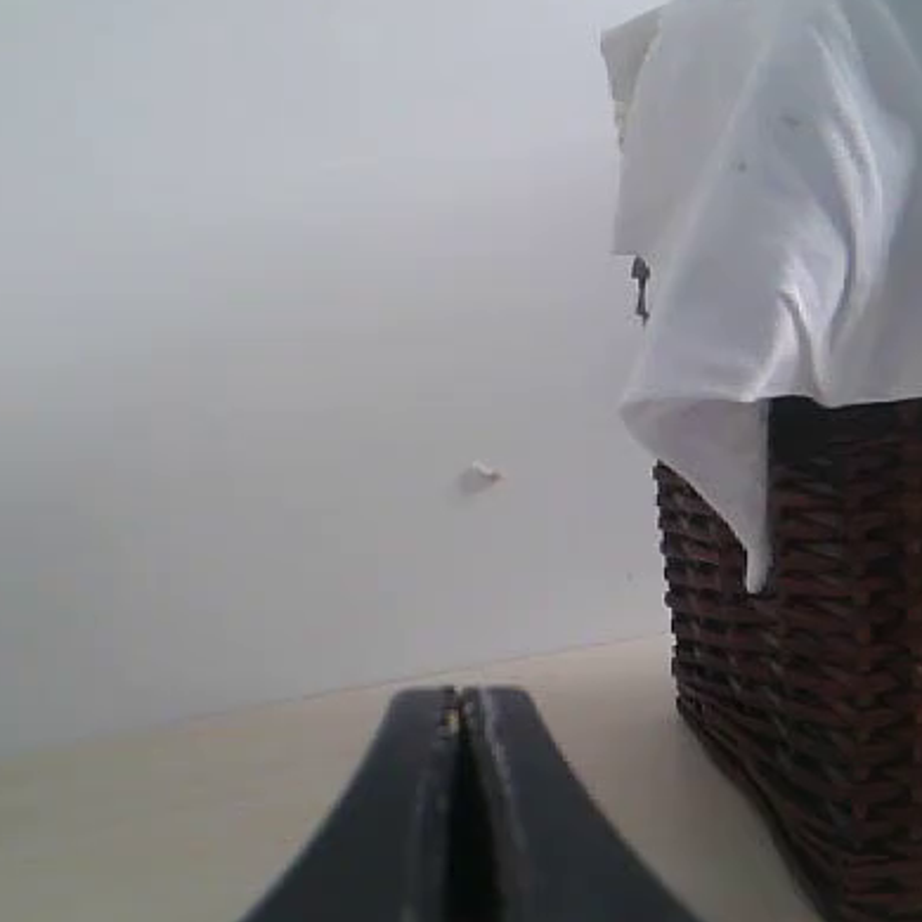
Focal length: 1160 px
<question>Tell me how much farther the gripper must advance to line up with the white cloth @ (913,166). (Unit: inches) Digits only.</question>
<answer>10.1</answer>
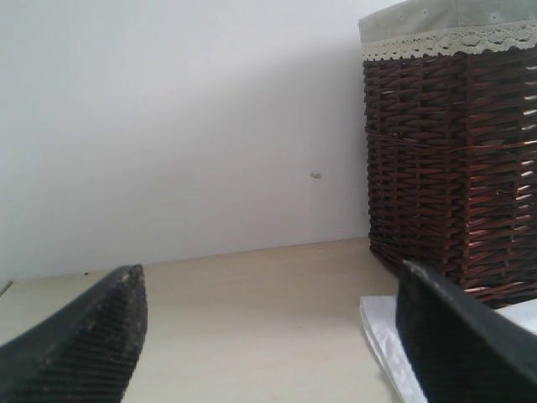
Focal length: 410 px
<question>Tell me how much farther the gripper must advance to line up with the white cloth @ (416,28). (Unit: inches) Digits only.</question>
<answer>14.8</answer>
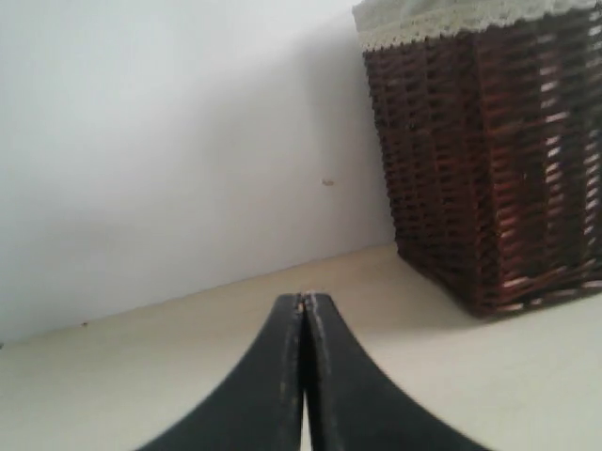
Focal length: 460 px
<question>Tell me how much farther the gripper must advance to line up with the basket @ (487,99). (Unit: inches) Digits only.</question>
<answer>12.8</answer>
